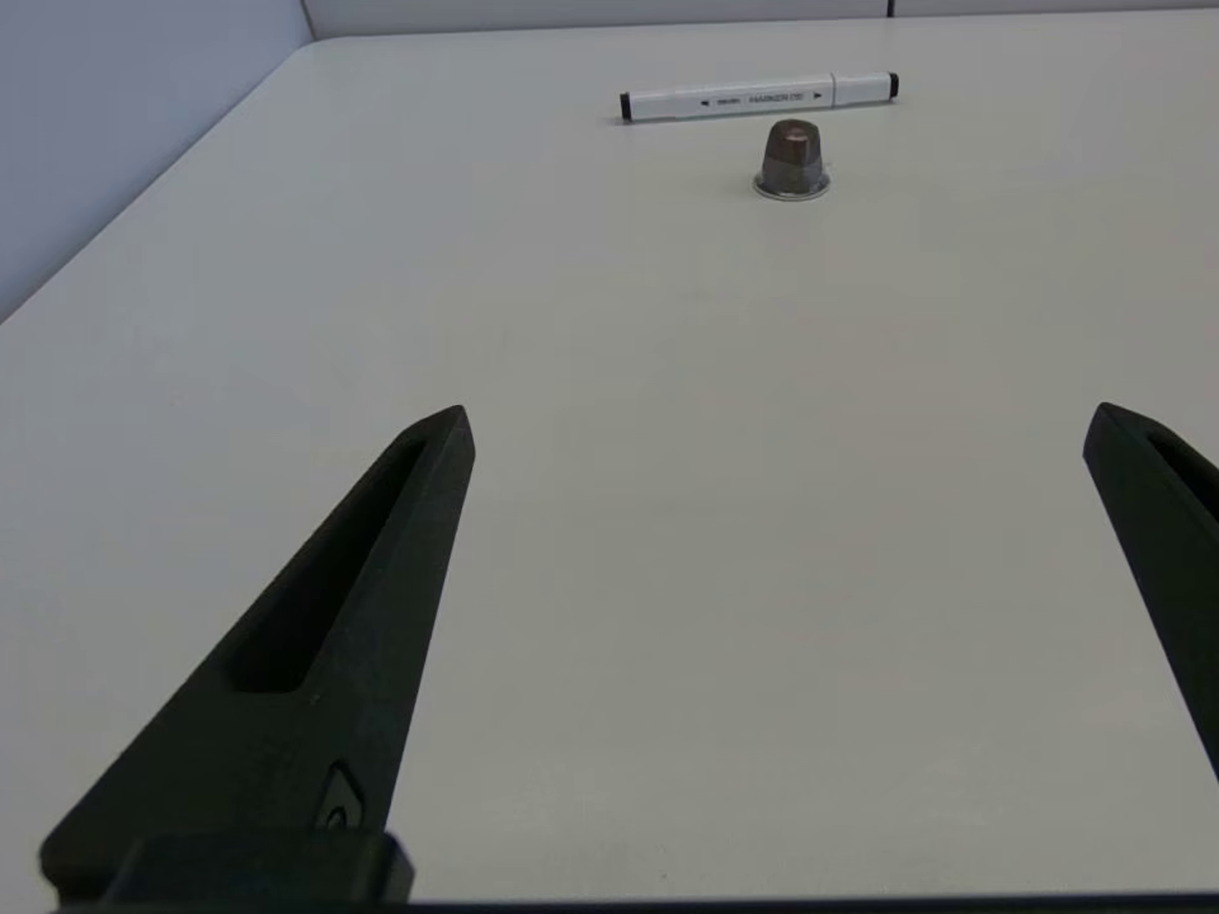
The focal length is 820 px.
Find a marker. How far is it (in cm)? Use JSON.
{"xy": [832, 90], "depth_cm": 45.7}
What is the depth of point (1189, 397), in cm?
27.1
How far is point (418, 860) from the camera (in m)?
0.172
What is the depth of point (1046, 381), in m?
0.281
